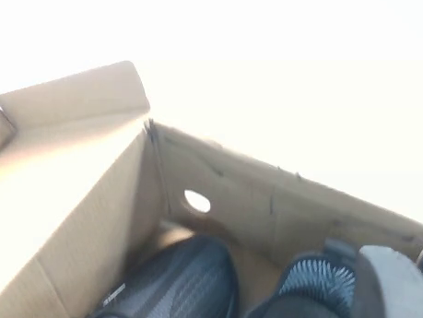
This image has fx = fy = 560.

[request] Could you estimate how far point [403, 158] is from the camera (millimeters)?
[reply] Looking through the camera, point [403, 158] is about 559mm away.
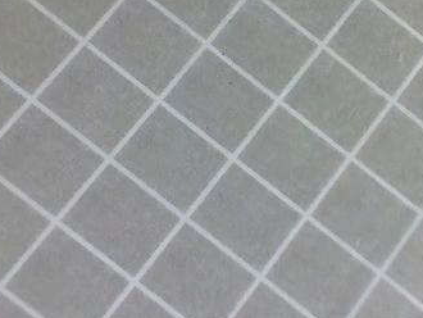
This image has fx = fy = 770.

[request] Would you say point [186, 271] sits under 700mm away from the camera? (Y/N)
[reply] Y
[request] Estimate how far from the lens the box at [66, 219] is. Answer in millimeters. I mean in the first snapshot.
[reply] Looking through the camera, the box at [66, 219] is about 366mm away.
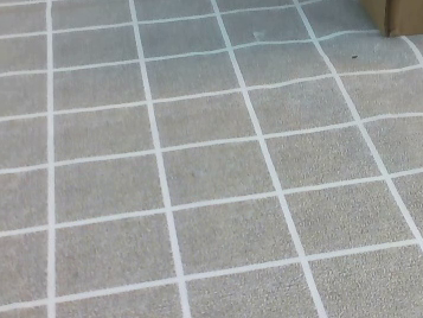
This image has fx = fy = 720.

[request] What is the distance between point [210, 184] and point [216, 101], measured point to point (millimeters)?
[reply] The distance separating point [210, 184] and point [216, 101] is roughly 64mm.
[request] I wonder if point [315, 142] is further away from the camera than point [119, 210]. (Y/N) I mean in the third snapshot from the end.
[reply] Y
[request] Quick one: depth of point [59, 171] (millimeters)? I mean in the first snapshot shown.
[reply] Point [59, 171] is at a depth of 427mm.
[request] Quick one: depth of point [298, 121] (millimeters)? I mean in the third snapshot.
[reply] Point [298, 121] appears at a camera distance of 356mm.
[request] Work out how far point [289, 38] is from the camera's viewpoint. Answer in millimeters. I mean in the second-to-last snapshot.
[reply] Point [289, 38] appears at a camera distance of 408mm.
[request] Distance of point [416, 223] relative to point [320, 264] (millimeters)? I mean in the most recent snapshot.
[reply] A straight line from point [320, 264] to point [416, 223] would be 47mm long.
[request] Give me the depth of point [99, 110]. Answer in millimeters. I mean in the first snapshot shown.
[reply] Along the camera's viewing axis, point [99, 110] is 461mm out.
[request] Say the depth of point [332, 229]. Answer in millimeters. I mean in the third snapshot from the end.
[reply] The estimated depth of point [332, 229] from the camera is 388mm.
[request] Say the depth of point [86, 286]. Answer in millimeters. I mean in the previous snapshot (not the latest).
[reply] The z-distance from the camera to point [86, 286] is 381mm.
